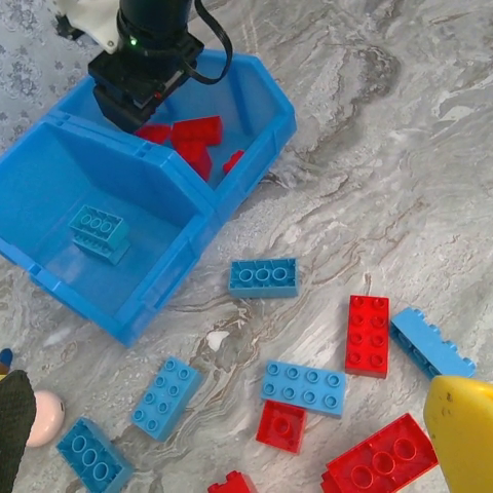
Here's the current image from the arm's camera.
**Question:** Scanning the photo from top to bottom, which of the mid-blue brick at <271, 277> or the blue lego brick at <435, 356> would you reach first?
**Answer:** the mid-blue brick

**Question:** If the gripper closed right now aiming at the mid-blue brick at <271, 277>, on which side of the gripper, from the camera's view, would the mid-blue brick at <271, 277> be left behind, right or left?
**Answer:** right

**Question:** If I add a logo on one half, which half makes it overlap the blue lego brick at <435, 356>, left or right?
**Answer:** right

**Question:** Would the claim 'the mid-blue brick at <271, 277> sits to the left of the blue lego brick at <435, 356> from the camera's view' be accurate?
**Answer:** yes

